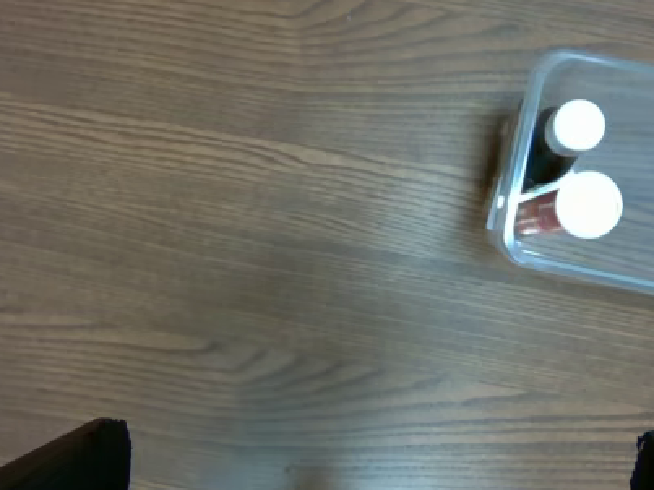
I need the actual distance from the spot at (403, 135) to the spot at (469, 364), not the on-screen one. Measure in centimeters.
18.8 centimeters
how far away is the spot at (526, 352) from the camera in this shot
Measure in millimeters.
402 millimeters
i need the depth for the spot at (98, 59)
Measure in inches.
17.0 inches
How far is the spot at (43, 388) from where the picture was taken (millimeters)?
433 millimeters
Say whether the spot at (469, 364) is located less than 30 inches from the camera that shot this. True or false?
True
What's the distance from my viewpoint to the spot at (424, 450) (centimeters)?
40.8 centimeters
